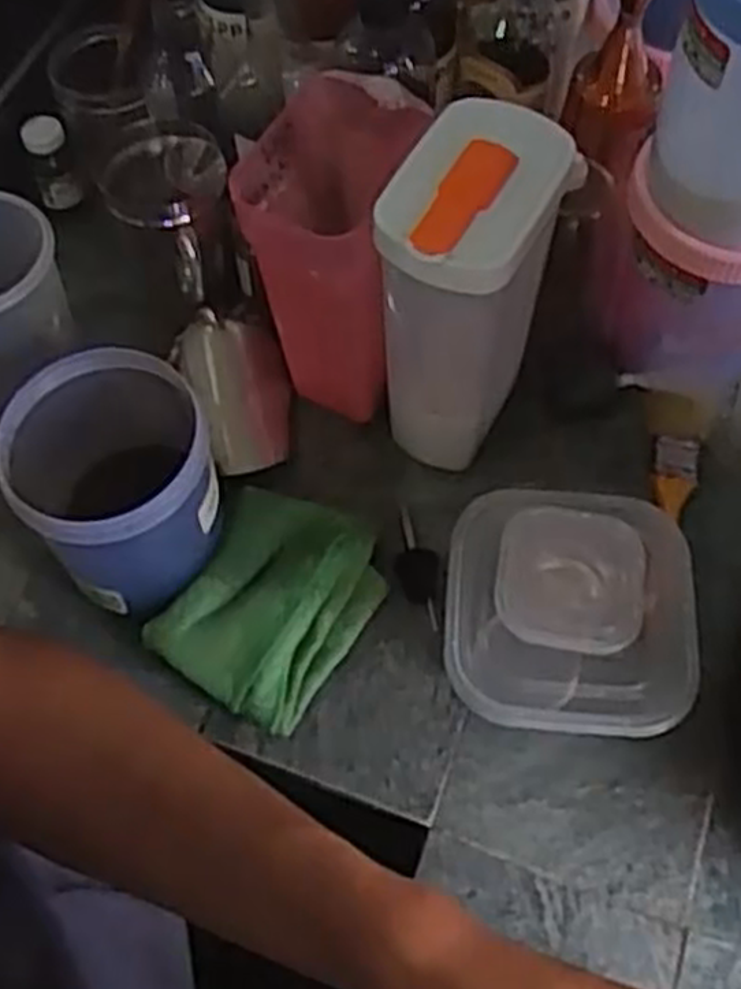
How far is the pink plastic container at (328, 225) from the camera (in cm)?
70.9
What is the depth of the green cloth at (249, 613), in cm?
67.9
